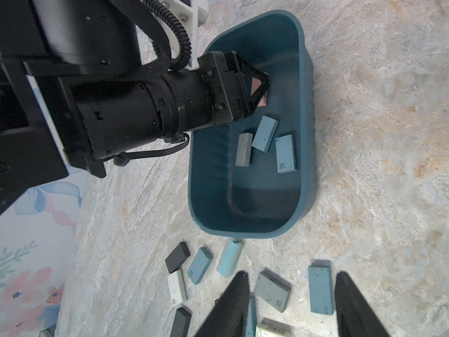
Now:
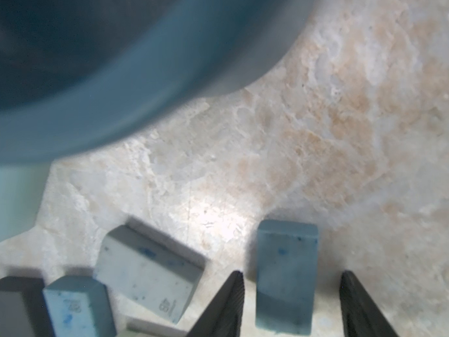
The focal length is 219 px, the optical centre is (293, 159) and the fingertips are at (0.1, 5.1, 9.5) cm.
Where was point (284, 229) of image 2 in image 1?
[317, 266]
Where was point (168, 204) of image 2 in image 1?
[278, 261]
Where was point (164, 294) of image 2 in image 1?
[277, 297]
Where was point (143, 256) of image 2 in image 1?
[270, 281]
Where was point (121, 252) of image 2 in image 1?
[263, 280]
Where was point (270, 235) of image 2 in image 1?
[312, 268]
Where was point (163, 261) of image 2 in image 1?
[277, 283]
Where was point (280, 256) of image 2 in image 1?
[316, 277]
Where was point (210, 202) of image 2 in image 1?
[292, 259]
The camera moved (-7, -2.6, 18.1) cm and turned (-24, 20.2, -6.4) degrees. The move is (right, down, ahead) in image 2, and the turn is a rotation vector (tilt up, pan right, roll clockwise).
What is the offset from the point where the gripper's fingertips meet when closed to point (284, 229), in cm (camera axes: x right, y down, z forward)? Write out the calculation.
Same point in image 1: (317, 266)
Lens distortion: small, but non-square pixels can throw off triangulation
Depth by eye ≈ 8.9 cm
Right of the camera ≈ -0.3 cm
Down from the camera ≈ 2.7 cm
Offset = (right, down, depth) - fingertips = (-0.3, 2.7, 8.9) - (0.1, 5.1, 9.5) = (-0.4, -2.4, -0.6) cm
Is that point where the fingertips would close? no
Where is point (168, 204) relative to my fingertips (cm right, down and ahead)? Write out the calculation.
Same point in image 1: (278, 261)
Lens distortion: small, but non-square pixels can throw off triangulation
Depth by eye ≈ 10.0 cm
Right of the camera ≈ -5.7 cm
Down from the camera ≈ 1.9 cm
Offset = (right, down, depth) - fingertips = (-5.7, 1.9, 10.0) - (0.1, 5.1, 9.5) = (-5.8, -3.2, 0.5) cm
Is that point where the fingertips would close? no
